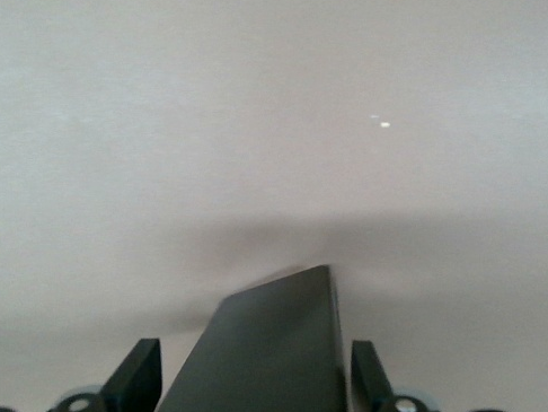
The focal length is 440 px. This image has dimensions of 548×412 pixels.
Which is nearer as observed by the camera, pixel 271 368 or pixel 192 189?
pixel 271 368

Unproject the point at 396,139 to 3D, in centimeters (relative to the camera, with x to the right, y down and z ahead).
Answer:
(7.9, -4.3, 27.9)

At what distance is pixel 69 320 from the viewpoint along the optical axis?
0.267m

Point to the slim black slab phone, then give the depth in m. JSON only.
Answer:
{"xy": [263, 365], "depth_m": 0.184}

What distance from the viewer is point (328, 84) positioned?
0.272 meters

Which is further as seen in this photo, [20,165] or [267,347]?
[20,165]

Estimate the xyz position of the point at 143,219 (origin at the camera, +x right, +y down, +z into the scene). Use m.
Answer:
(-0.079, 0.008, 0.267)

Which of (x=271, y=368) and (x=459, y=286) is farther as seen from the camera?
(x=459, y=286)

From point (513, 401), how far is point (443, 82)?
0.227 m

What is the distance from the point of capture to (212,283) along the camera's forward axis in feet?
0.900

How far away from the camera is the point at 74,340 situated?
26.9 cm

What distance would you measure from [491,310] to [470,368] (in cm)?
4.2

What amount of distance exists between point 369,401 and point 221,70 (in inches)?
8.15

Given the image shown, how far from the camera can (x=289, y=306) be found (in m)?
0.231

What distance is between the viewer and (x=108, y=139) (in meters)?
0.261

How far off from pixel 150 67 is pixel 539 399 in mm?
346

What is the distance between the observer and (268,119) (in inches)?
10.63

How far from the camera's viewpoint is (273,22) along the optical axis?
0.265 metres
